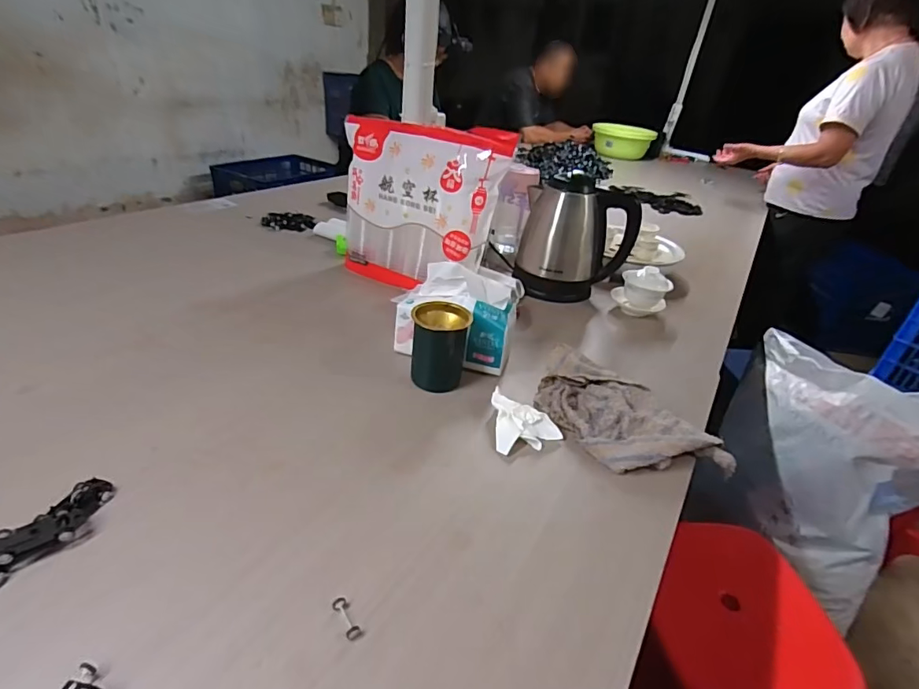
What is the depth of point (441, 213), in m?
0.814
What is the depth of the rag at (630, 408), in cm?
59.4
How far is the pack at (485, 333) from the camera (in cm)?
69.6
